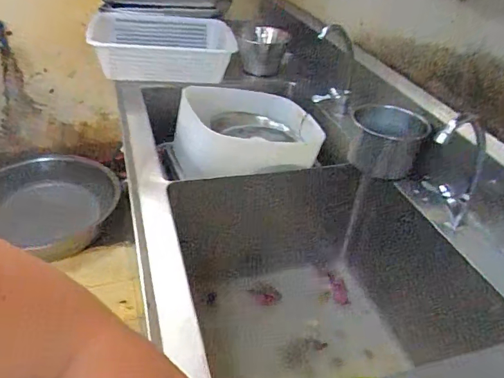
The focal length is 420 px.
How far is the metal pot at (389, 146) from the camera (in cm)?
102.6
